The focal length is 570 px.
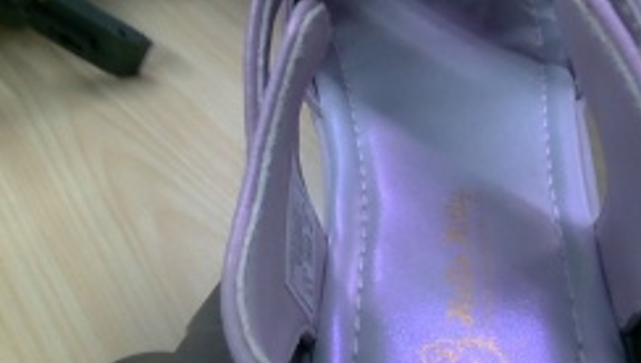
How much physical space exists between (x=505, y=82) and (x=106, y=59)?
18.8 centimetres

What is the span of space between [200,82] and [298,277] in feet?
0.601

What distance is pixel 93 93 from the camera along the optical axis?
260 mm

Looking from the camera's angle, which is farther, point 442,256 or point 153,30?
point 153,30

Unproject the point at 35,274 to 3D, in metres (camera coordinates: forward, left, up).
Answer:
(0.196, 0.090, -0.030)

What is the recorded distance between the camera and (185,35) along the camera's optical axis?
27.9 cm

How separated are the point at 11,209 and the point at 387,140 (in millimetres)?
165

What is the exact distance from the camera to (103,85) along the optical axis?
0.863 feet

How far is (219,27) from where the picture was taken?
27.9 cm

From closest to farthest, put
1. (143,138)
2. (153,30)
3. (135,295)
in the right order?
(135,295) < (143,138) < (153,30)

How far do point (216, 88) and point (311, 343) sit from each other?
0.179 m

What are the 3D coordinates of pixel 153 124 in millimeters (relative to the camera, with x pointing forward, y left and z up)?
(239, 64, 21)

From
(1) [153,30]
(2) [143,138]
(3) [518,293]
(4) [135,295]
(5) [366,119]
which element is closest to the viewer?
(3) [518,293]

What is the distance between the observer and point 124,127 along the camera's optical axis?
240 millimetres

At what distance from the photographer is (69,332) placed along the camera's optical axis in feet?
0.585

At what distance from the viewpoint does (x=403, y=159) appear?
0.340 feet

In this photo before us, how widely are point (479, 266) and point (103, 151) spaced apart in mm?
180

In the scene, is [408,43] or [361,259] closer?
[361,259]

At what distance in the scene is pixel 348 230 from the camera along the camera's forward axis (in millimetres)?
97

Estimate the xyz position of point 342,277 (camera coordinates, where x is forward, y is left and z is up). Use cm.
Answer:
(9.3, -0.4, -1.6)

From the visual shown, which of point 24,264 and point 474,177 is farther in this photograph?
point 24,264

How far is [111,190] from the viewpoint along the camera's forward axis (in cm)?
21.7

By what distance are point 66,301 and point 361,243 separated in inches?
4.99
